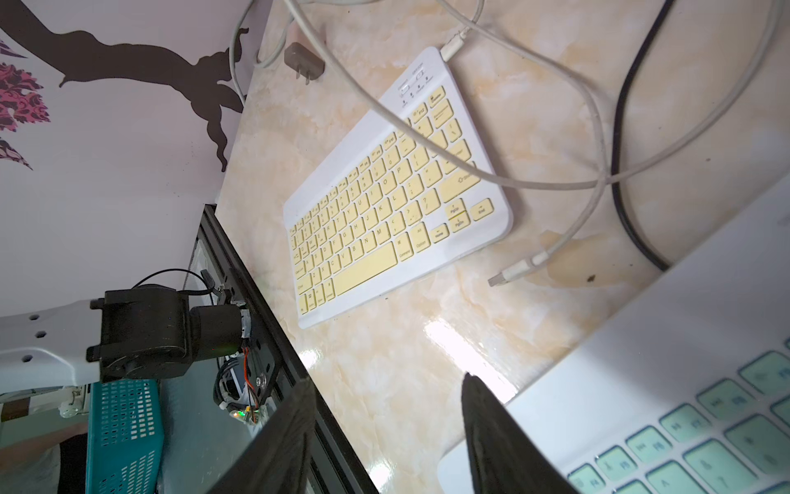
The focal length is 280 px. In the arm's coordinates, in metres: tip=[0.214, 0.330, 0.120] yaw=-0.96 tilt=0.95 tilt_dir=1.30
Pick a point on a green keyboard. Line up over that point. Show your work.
Green keyboard: pixel (641, 384)
Going straight down, the gripper lands at: (499, 354)
Offset right in the image ≈ 0.065 m
Offset up in the image ≈ -0.004 m
Image right, in the arm's axes = (cos(yaw), sin(yaw)) = (cos(-0.96), sin(-0.96)) = (0.574, -0.819)
Image up, in the arm's axes = (-sin(yaw), cos(yaw)) = (0.819, 0.574)
Move = offset right × image right + offset up × image up = 0.065 × (0.574, -0.819) + (-0.004) × (0.819, 0.574) = (0.034, -0.056) m
Goal = tip + move = (0.214, 0.330) + (0.034, -0.056) = (0.248, 0.274) m
Length of the move = √(0.034² + (-0.056)²) = 0.066 m
Lined up to begin with (within 0.02 m)? 0.066 ≥ 0.02, so no
